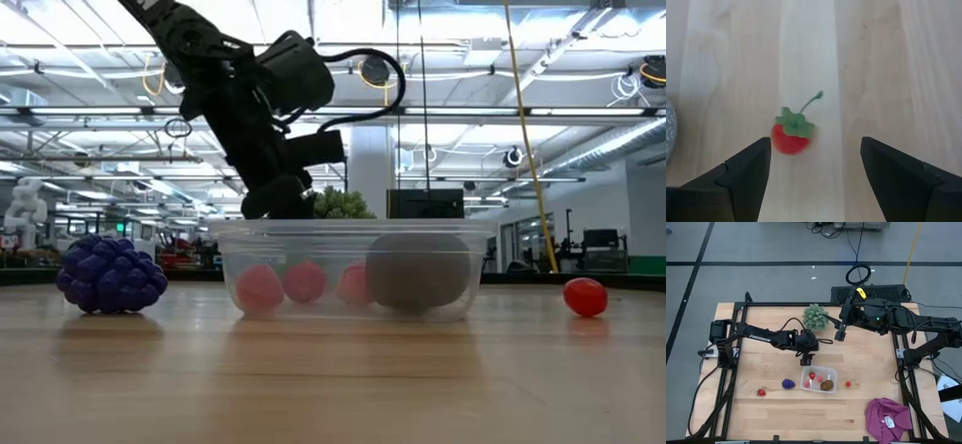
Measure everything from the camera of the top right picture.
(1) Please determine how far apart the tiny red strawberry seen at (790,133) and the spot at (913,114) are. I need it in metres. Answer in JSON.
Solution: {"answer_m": 0.082}
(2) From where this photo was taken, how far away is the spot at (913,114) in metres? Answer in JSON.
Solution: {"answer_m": 0.135}
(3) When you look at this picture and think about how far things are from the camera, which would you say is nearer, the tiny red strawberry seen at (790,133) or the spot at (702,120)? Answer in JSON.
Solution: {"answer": "tiny red strawberry seen at (790,133)"}
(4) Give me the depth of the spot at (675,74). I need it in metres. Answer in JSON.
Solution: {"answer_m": 0.173}
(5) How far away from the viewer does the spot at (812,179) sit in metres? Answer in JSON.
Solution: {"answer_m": 0.137}
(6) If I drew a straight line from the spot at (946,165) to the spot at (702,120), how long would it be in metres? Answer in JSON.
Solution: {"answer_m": 0.179}
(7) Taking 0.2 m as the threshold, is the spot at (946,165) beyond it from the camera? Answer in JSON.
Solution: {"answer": false}
